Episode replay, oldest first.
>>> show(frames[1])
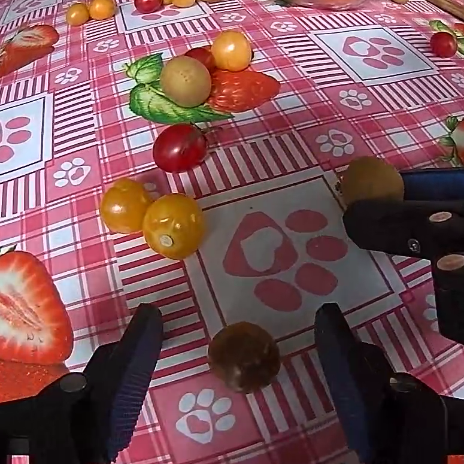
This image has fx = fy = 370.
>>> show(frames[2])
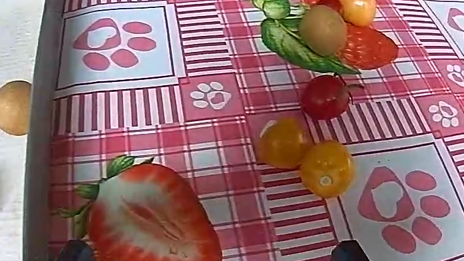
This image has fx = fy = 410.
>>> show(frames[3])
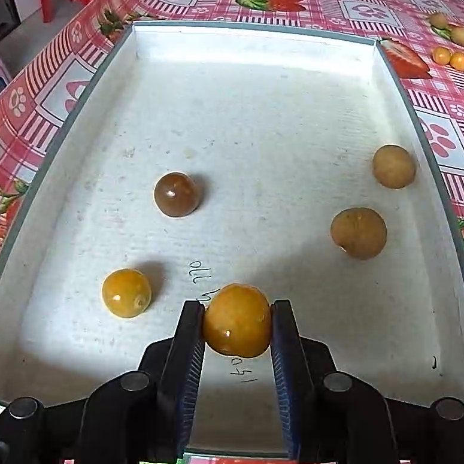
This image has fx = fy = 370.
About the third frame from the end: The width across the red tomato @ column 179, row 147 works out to one inch.
